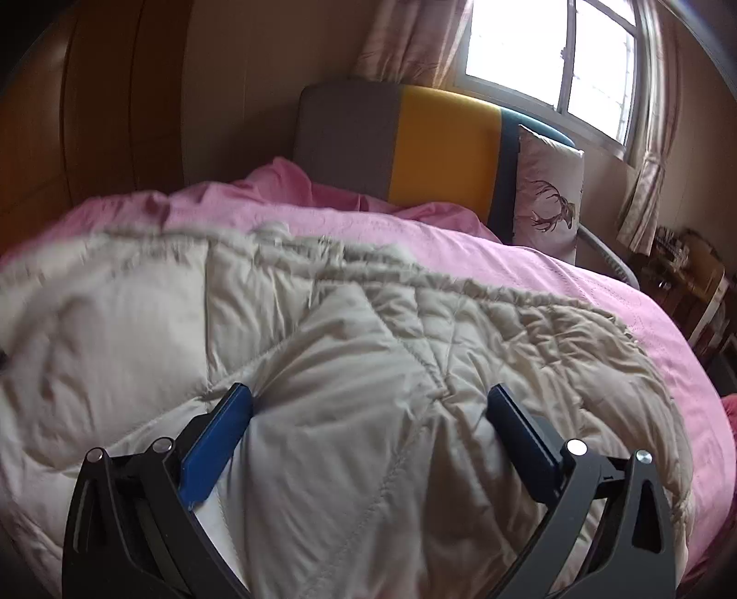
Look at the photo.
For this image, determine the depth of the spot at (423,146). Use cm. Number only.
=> 86.8
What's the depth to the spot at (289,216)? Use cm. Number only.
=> 41.5
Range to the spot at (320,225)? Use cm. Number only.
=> 39.9
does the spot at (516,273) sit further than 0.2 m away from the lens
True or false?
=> True
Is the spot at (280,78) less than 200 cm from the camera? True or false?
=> True
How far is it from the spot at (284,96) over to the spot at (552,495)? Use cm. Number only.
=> 152.6
